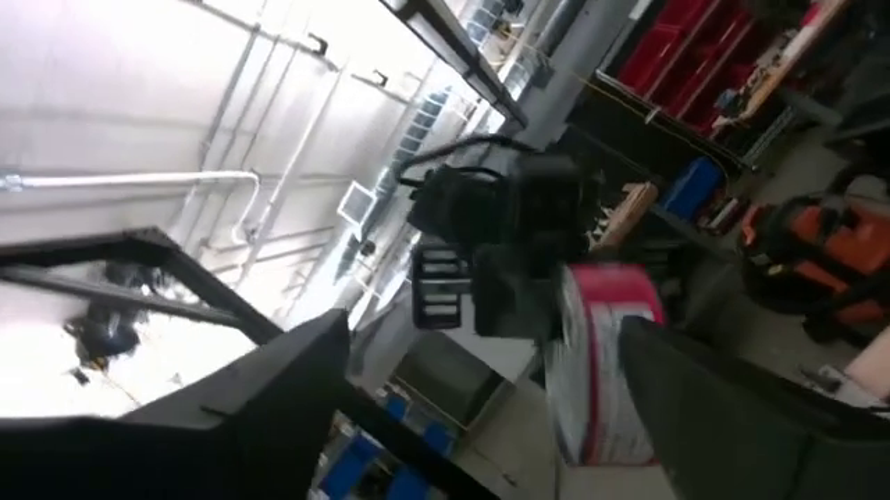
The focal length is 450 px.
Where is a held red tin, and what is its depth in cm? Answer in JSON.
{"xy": [607, 361], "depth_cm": 16.6}
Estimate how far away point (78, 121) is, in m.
2.014
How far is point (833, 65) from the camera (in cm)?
306.2
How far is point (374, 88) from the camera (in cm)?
371.6
